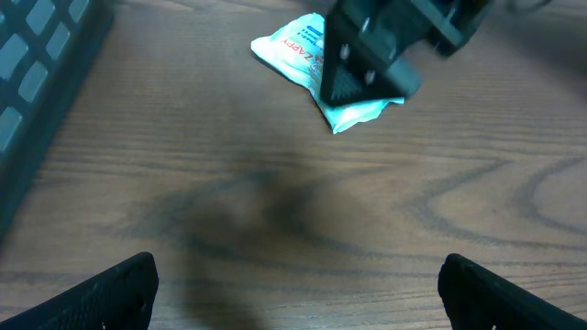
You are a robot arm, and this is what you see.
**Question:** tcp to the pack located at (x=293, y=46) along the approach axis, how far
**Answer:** 0.205 m ahead.

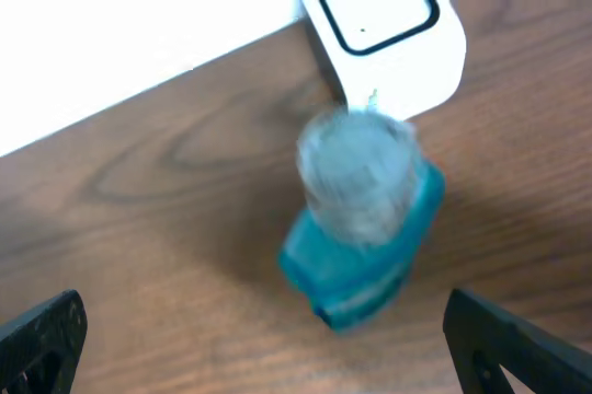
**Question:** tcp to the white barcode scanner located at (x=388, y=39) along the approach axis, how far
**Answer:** 0.189 m ahead.

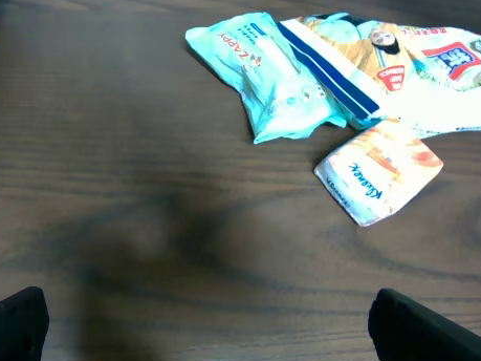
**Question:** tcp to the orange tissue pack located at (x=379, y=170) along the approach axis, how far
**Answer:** 0.146 m ahead.

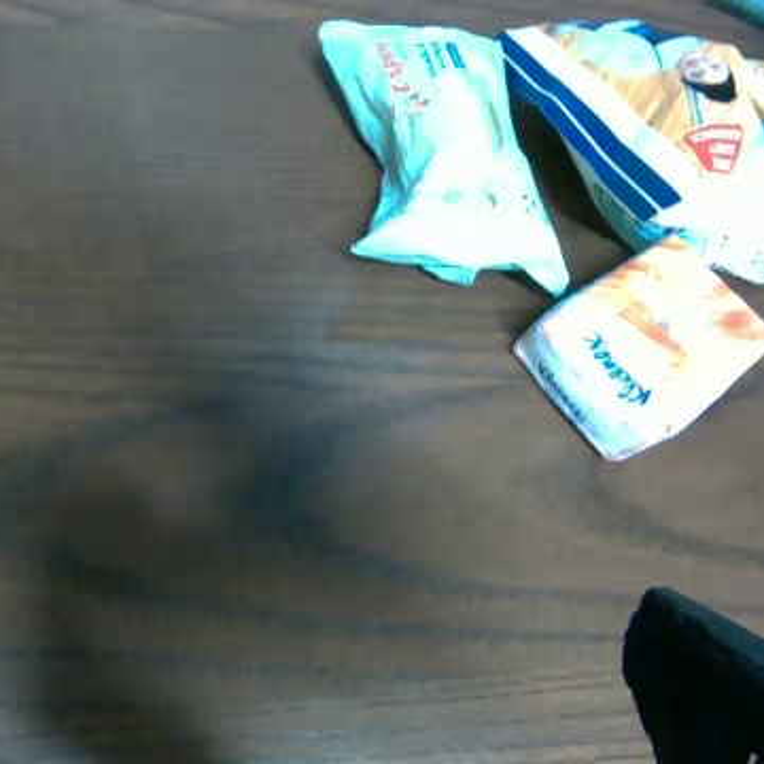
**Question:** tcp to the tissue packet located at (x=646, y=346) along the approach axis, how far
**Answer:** 0.147 m ahead.

